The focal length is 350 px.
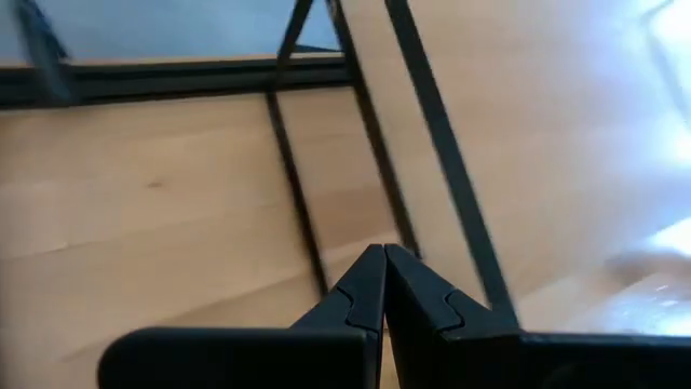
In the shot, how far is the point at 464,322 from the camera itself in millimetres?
60

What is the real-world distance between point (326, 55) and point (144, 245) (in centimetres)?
21.9

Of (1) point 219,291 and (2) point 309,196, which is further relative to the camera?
(2) point 309,196

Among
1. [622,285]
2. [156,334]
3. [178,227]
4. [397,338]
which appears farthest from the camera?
[622,285]

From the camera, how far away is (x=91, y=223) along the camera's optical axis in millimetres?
224

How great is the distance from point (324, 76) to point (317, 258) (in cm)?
16.4

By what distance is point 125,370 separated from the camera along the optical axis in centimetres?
3.6

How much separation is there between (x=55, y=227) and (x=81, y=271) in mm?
32

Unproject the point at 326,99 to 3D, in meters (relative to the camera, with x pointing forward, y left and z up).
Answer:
(0.316, 0.020, 0.089)

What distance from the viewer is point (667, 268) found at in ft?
1.499

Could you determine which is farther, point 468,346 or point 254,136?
point 254,136

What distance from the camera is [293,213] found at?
10.92 inches

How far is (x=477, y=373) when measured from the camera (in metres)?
0.044

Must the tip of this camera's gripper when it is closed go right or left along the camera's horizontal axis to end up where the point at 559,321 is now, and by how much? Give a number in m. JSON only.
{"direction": "right", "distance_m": 0.209}

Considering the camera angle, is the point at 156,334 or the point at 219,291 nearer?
the point at 156,334

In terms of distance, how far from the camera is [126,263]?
0.742ft

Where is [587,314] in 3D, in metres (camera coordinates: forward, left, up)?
(0.379, -0.262, -0.128)

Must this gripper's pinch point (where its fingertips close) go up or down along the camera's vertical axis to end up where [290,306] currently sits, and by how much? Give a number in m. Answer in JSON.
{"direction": "down", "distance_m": 0.061}

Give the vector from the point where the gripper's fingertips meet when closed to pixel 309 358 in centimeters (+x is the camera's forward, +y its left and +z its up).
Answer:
(-7.5, 1.4, 0.3)

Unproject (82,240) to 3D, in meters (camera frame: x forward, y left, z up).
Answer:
(0.220, 0.169, -0.027)

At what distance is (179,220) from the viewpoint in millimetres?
244

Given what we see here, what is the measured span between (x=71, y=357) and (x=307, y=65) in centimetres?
26.9

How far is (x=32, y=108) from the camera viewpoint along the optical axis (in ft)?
0.737

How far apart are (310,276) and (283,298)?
2.6 centimetres

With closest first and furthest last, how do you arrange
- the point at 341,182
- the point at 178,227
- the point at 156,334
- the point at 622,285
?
the point at 156,334 → the point at 178,227 → the point at 341,182 → the point at 622,285

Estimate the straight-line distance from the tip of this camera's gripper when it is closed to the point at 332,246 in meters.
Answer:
0.176

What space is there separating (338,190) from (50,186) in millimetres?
197
